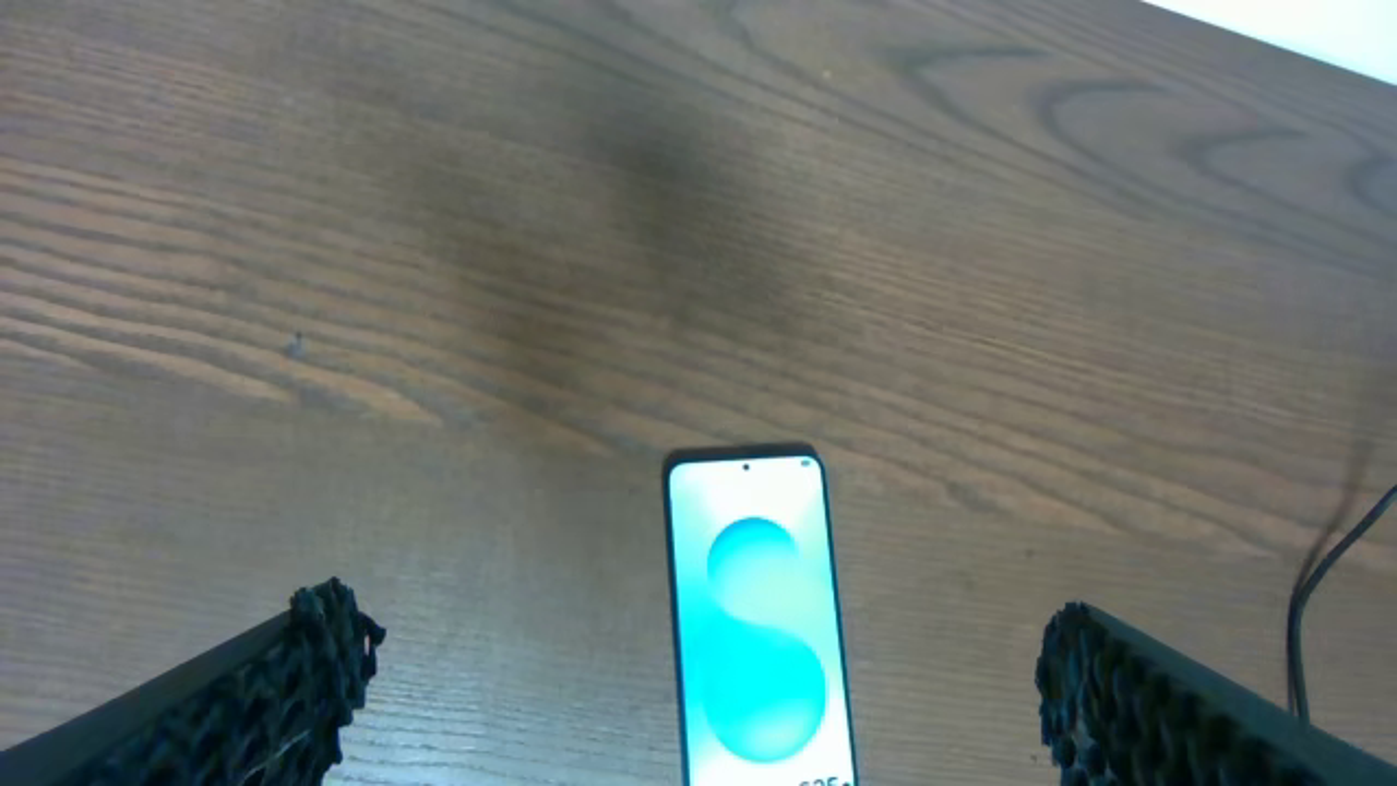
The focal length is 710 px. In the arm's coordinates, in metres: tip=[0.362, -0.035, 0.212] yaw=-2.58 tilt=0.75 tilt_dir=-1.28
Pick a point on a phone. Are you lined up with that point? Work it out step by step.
Phone: pixel (754, 588)
Where the gripper would land if lowered vertically: (572, 597)
Offset right in the picture ≈ 0.079 m
Offset up in the picture ≈ 0.005 m
Picture right, in the arm's axes = (cos(yaw), sin(yaw)) = (cos(-2.58), sin(-2.58)) = (-0.846, -0.533)
Picture up, in the arm's axes = (-sin(yaw), cos(yaw)) = (0.533, -0.846)
Move = offset right × picture right + offset up × picture up = 0.079 × (-0.846, -0.533) + 0.005 × (0.533, -0.846) = (-0.064, -0.046) m
New position = tip + move = (0.362, -0.035) + (-0.064, -0.046) = (0.298, -0.081) m
Distance to move = √((-0.064)² + (-0.046)²) = 0.079 m
Lined up (within 0.02 m)? 0.079 ≥ 0.02, so no
